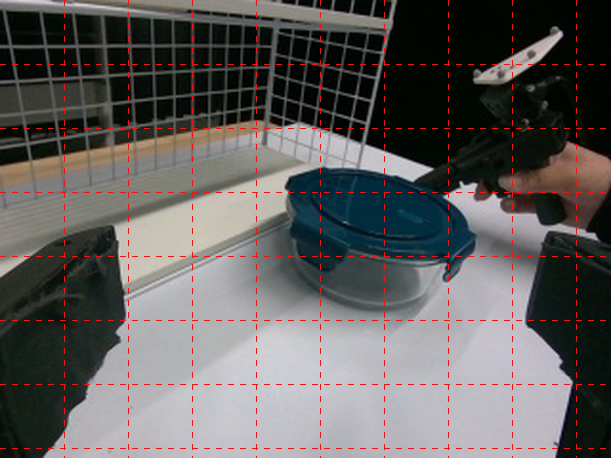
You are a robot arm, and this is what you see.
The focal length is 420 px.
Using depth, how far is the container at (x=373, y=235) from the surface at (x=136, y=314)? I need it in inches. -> Roughly 7.0 inches.
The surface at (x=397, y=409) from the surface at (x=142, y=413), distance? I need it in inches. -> Around 5.9 inches.
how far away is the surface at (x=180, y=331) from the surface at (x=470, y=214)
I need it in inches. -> Just about 15.5 inches.
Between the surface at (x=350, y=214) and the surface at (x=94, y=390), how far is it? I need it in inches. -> About 8.3 inches, straight-line.
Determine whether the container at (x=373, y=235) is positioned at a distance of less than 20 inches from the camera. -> yep
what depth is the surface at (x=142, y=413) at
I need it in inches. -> Approximately 8.7 inches.
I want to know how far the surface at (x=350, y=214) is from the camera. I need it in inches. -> Approximately 12.9 inches.
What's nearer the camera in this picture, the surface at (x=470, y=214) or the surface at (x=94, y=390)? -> The surface at (x=94, y=390) is closer.
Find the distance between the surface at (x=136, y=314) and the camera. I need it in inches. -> Its depth is about 11.2 inches.
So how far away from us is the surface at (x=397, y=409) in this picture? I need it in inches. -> 10.0 inches.
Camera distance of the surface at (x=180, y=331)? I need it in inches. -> 10.9 inches or so.
